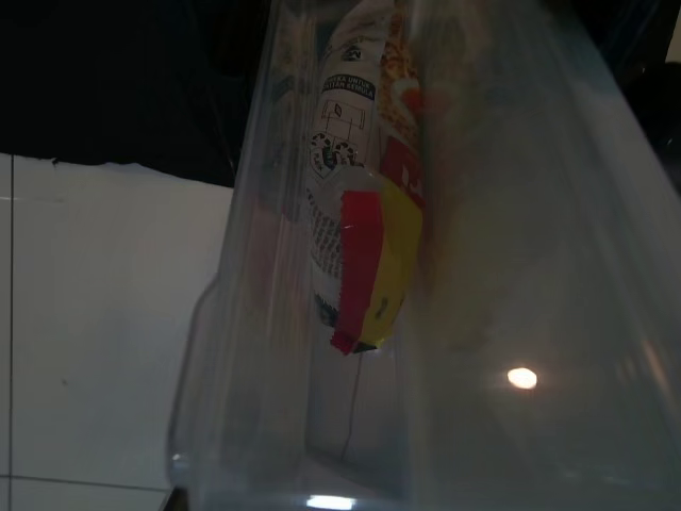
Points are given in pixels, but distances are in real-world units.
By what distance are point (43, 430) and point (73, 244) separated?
7.96 inches

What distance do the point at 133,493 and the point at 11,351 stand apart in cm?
19.4

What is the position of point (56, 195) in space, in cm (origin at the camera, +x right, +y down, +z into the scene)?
(-26.2, -6.2, 38.3)

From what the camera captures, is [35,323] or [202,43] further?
[35,323]

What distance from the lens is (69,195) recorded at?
38.5 centimetres

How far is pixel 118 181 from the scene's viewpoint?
38.5cm

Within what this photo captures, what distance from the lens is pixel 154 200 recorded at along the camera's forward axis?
0.391 meters

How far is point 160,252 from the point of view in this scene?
0.398 m

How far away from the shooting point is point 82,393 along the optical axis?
0.427m

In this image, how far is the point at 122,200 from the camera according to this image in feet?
1.275

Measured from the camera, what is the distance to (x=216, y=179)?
379 mm

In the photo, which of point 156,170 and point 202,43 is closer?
point 202,43

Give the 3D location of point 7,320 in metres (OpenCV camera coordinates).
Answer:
(-0.324, 0.056, 0.404)

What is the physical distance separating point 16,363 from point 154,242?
191mm

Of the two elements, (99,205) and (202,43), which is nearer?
(202,43)

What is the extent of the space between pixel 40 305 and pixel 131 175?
15.7 cm

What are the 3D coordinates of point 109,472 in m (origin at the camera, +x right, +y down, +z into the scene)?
(-0.248, 0.223, 0.444)

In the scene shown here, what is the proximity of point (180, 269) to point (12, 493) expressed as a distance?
1.003 ft

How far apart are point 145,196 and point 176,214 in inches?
1.30

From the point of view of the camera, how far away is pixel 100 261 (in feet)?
1.309

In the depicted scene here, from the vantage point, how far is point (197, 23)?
62 mm
